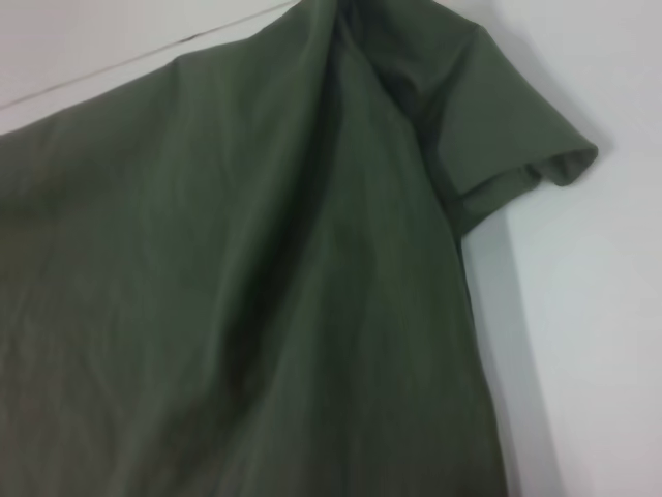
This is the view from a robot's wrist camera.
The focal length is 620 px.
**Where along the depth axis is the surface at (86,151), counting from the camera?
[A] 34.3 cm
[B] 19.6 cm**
[A]

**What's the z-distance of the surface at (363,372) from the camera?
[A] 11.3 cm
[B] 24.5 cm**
[B]

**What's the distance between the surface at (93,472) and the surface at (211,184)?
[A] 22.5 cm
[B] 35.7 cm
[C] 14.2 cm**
[C]

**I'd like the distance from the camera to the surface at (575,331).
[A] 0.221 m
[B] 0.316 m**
[A]

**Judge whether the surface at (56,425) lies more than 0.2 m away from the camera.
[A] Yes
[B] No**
[A]

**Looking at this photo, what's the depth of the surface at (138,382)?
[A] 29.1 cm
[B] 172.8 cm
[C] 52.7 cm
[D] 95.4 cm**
[A]

